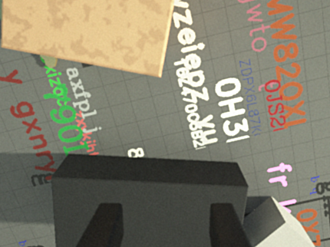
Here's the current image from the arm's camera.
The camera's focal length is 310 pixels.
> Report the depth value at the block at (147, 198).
About 17.8 cm.
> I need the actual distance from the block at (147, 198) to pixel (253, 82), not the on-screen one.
Approximately 9.5 cm.
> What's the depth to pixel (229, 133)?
19.9 cm.
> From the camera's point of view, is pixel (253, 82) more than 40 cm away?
no
